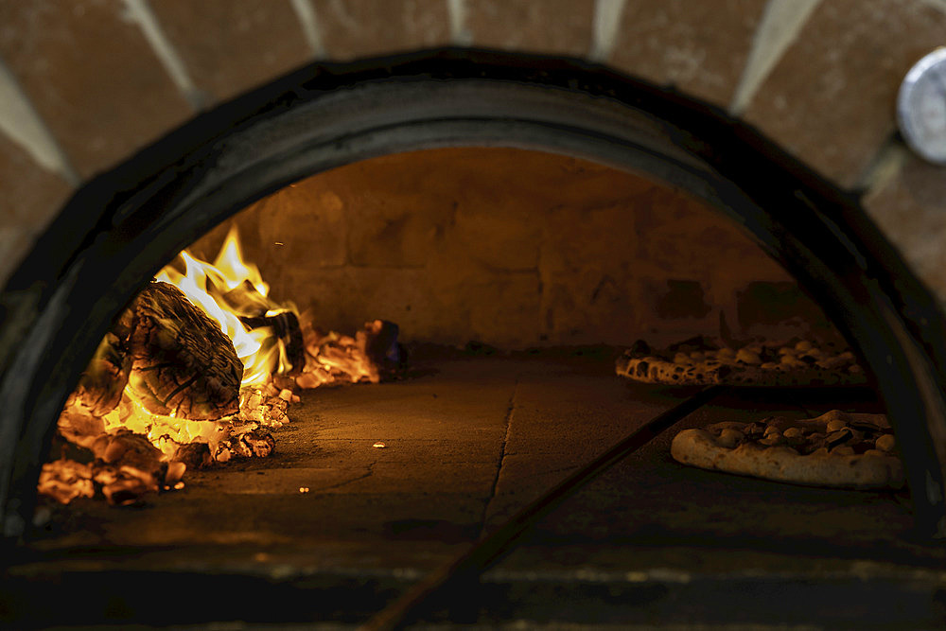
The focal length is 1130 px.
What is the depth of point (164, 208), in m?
0.932
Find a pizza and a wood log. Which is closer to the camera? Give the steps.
Pizza: at (742, 363), depth ~ 141.9 cm
Wood log: at (180, 357), depth ~ 113.6 cm
Depths: 113.6 < 141.9
Answer: wood log
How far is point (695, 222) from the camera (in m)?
1.793
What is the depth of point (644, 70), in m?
0.836
